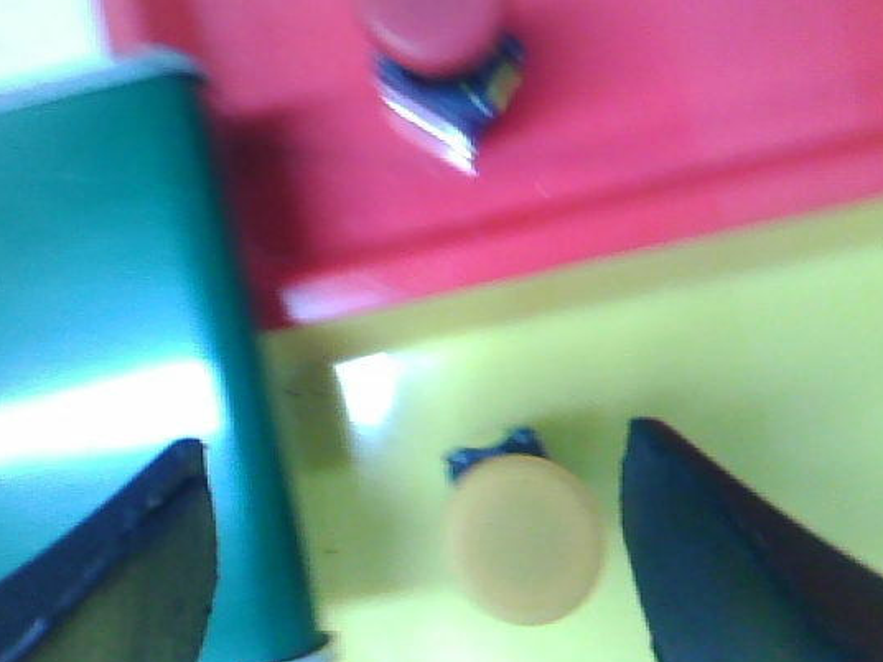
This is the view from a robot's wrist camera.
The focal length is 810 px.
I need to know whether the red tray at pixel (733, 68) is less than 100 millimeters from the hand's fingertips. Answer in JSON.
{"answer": false}
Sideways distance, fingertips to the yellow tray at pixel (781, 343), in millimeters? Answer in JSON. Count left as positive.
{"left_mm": -116}
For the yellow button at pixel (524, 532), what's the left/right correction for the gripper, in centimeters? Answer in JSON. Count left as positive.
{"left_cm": -2.4}
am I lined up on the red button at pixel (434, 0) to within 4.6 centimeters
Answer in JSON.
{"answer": false}
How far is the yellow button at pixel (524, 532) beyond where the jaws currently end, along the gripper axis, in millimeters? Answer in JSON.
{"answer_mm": 58}
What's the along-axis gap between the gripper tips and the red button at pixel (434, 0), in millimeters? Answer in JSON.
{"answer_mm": 106}
